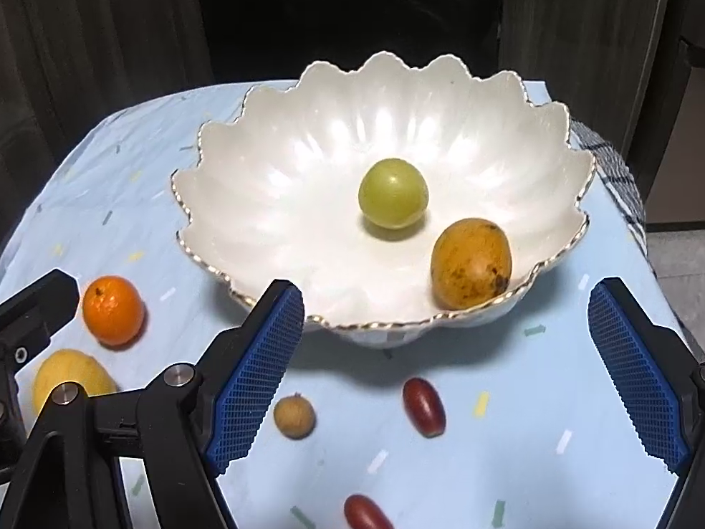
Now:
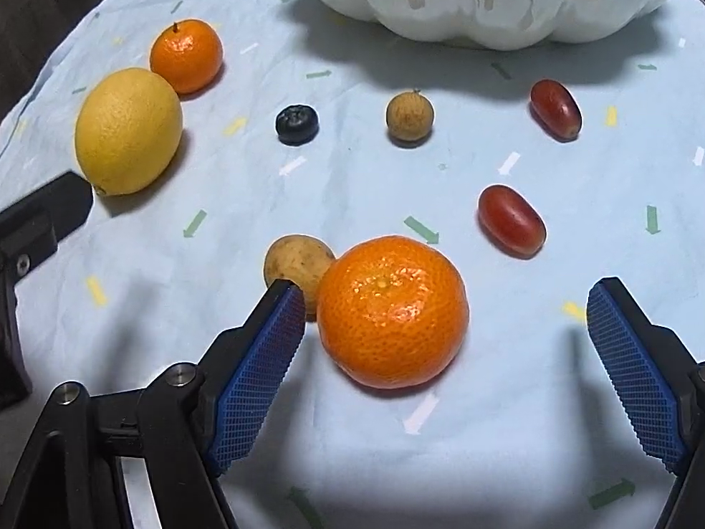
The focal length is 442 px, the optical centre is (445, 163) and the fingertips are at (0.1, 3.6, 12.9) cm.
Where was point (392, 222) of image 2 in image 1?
[281, 510]
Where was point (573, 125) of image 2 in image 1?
[437, 426]
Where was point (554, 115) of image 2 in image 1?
[420, 417]
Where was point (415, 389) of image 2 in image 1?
out of view
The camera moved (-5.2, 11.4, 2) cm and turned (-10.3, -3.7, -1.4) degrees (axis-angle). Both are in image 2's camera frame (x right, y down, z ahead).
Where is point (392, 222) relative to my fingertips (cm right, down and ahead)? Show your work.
In image 1: (281, 510)
Lens distortion: too large to triangulate
Depth ≈ 17.0 cm
Right of the camera = (x - centre x) * depth / focal length = (392 - 445) * 17.0 / 442 = -2.0 cm
Down from the camera = (y - centre y) * depth / focal length = (222 - 163) * 17.0 / 442 = 2.3 cm
From the fingertips = (right, down, depth) - fingertips = (-2.0, 2.3, 17.0) - (0.1, 3.6, 12.9) = (-2.1, -1.3, 4.1) cm
Between the fingers? no
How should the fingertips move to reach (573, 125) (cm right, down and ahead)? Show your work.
In image 1: (437, 426)
Lens distortion: too large to triangulate
Depth ≈ 19.5 cm
Right of the camera ≈ 5.8 cm
Down from the camera ≈ -1.7 cm
From the fingertips = (right, down, depth) - fingertips = (5.8, -1.7, 19.5) - (0.1, 3.6, 12.9) = (5.7, -5.3, 6.6) cm
Between the fingers? no
